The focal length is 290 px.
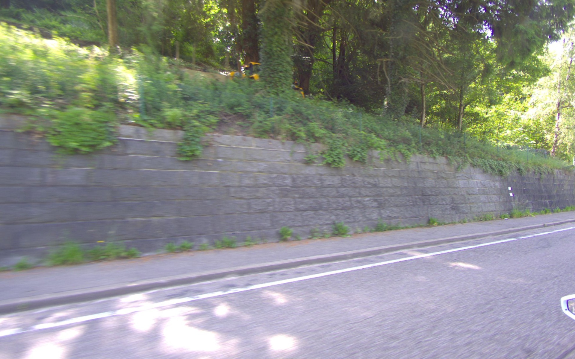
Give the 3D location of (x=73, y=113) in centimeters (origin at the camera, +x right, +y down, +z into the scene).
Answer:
(-386, -117, 527)

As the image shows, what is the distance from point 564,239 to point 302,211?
7.26m

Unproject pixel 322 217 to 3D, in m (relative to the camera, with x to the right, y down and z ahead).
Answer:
(0.88, 0.92, 7.77)

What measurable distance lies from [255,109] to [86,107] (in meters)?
3.98

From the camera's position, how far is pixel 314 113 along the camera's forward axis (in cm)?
921

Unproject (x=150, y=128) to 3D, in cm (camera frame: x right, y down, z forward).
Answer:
(-281, -103, 595)

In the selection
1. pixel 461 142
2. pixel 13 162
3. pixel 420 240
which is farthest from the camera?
pixel 461 142

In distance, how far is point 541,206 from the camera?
15523 mm

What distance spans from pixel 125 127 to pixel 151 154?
0.68 metres

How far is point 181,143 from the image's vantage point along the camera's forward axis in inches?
239

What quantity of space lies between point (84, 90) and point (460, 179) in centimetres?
1241

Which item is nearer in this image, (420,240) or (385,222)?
(420,240)

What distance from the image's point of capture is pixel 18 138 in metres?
4.86

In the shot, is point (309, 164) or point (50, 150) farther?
point (309, 164)

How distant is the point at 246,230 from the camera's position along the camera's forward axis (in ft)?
21.5

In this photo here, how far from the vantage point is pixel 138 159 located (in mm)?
5719

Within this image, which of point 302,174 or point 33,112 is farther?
point 302,174

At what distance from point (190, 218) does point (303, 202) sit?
282 cm

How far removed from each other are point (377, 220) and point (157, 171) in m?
6.00

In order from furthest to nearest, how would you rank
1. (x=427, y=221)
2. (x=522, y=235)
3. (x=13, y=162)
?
(x=427, y=221), (x=522, y=235), (x=13, y=162)

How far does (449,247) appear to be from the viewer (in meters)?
6.80

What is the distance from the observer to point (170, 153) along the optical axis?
6.08 m

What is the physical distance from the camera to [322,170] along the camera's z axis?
806cm
